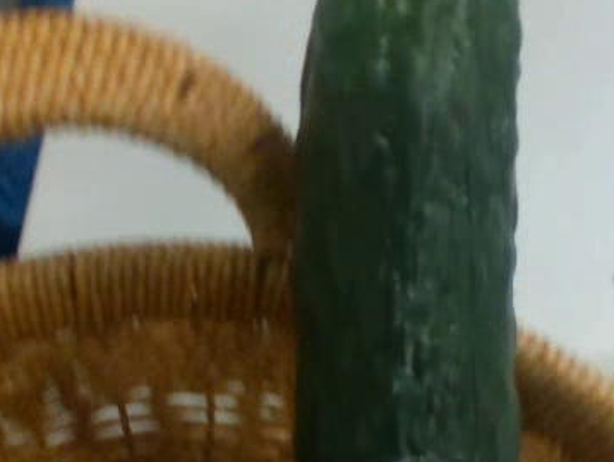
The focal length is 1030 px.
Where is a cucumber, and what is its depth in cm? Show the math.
Pixel: (409, 428)
Endpoints: (299, 342), (515, 342)
Apparent size = 515 - 299 = 216 px
Actual size ~ 3.0 cm
Depth = focal length * actual size / apparent size = 1030 * 3.0 / 216 = 14.3 cm
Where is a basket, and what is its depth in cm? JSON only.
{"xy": [28, 445], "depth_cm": 25.7}
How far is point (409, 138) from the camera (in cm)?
13.4
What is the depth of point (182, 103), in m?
0.190
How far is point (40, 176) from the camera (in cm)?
34.6
